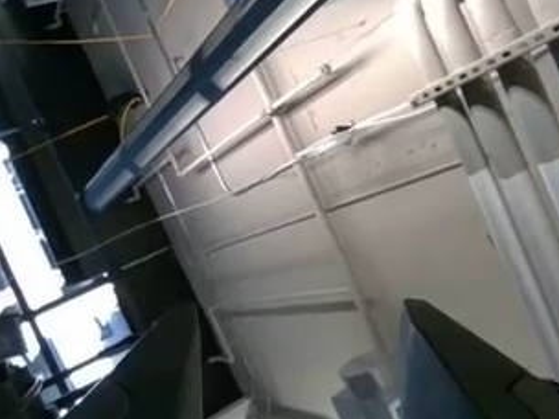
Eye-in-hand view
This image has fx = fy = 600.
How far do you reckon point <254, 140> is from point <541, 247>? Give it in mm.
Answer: 2076 mm
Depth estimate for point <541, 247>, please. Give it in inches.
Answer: 70 in
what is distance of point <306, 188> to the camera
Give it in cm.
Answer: 334 cm
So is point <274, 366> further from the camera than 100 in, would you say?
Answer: Yes
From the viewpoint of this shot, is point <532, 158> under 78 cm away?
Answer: No
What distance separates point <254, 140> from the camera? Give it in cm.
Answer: 357 cm
